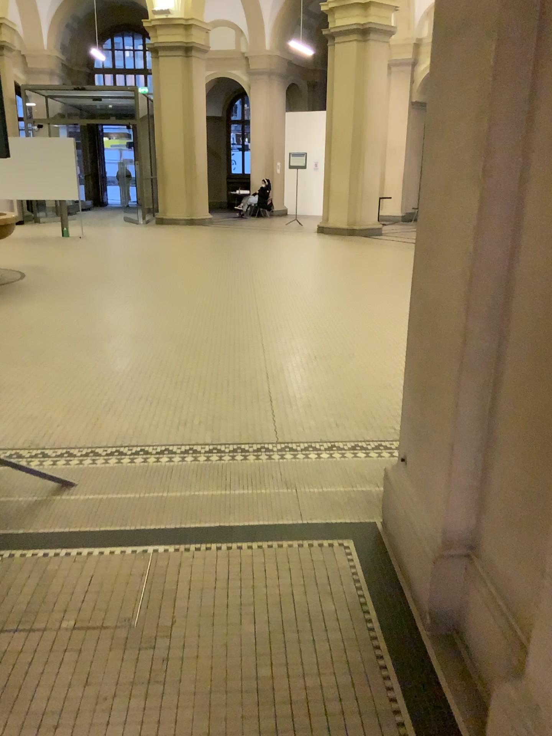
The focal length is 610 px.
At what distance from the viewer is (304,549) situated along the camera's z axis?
2336 mm

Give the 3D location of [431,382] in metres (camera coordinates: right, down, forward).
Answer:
(0.51, 0.07, 1.99)

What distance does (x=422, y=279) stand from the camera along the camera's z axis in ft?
6.68

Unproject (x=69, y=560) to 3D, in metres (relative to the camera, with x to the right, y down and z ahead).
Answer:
(-0.75, 0.74, 2.24)

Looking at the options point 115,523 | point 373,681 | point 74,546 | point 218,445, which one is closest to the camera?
point 373,681

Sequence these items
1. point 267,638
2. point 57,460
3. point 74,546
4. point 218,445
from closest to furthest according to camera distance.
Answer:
point 267,638, point 74,546, point 57,460, point 218,445

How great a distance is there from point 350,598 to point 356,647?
0.22 metres

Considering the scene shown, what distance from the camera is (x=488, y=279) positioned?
1.65m

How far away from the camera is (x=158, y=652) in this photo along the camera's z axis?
1.82 m

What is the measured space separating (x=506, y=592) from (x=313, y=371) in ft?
9.16

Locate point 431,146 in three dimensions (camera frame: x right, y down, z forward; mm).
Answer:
(486, -663, 1901)

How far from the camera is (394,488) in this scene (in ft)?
7.74

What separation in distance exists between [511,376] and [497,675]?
0.79 meters

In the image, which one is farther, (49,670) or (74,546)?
(74,546)

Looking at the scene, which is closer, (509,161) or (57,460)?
(509,161)

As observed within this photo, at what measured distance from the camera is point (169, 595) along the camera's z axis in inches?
81.4

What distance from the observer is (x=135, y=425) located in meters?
3.44

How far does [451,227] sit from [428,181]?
32cm

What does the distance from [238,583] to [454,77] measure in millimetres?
1734

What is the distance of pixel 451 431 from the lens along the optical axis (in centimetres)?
180

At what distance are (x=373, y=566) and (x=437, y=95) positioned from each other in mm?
1609

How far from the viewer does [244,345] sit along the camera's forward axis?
490 centimetres

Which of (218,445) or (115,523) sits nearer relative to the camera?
(115,523)
